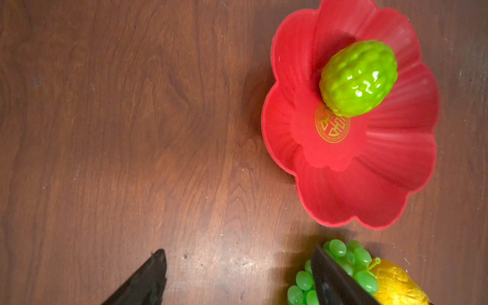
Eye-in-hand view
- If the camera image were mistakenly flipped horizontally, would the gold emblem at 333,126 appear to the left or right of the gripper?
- left
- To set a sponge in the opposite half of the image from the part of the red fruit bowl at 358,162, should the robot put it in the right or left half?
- left
